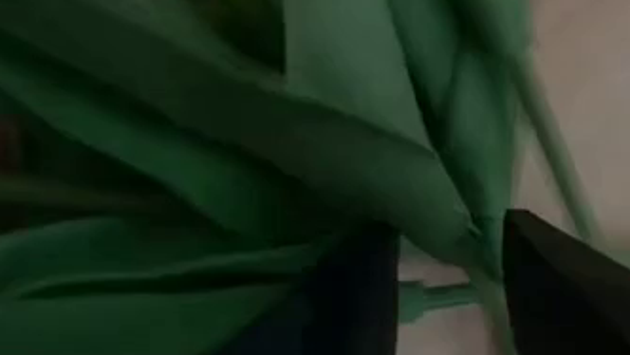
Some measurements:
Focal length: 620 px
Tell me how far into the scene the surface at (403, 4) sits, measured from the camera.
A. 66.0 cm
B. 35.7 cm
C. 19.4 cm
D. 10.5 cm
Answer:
D
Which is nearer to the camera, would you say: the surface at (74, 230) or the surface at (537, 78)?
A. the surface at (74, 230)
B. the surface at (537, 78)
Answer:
A
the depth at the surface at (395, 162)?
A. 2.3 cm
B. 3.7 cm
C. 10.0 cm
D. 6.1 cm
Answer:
C
